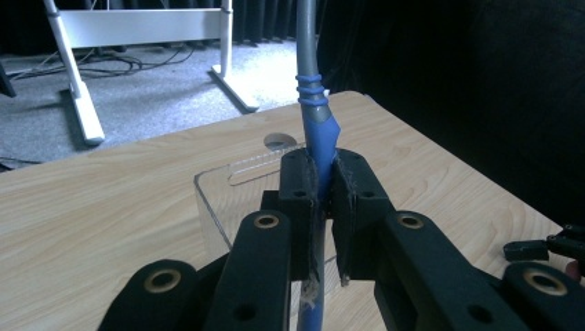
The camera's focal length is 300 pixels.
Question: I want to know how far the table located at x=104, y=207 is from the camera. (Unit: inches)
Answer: 12.2

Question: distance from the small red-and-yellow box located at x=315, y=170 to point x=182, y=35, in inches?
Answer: no small red-and-yellow box in this image

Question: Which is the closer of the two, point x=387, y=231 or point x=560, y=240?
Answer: point x=387, y=231

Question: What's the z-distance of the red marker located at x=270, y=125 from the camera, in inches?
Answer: red marker not visible

